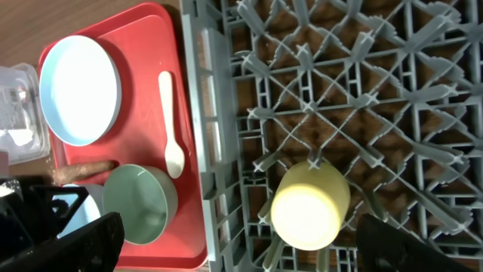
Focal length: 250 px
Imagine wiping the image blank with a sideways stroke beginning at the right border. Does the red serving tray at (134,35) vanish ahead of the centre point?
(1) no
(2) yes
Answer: (1) no
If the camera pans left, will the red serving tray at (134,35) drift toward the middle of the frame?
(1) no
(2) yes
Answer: (2) yes
